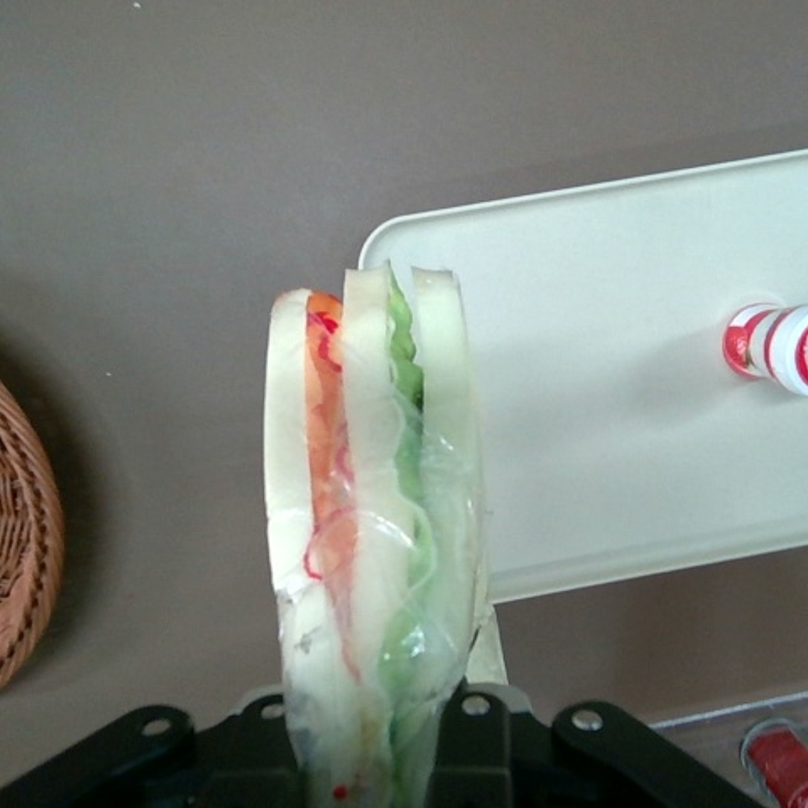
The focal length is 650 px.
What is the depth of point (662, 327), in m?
0.427
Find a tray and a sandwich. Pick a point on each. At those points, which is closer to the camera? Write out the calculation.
Tray: at (616, 371), depth: about 43.1 cm
Sandwich: at (372, 522), depth: about 12.0 cm
Comparison: 12.0 < 43.1
Closer: sandwich
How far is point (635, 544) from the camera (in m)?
0.454
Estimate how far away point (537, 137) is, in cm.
40.4
